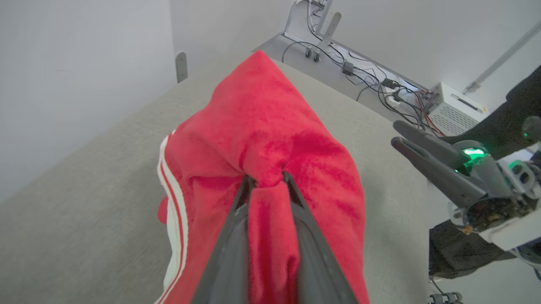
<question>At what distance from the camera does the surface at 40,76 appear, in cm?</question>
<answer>approx. 26.6 centimetres</answer>
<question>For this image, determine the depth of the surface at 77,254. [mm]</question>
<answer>approx. 197 millimetres</answer>
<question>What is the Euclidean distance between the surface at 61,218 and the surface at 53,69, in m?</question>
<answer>approx. 0.209 metres</answer>
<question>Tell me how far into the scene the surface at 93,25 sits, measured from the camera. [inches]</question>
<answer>approx. 11.4 inches</answer>
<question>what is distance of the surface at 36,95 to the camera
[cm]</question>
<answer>approx. 27.3 centimetres</answer>
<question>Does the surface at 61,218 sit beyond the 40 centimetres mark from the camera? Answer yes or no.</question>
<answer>no</answer>
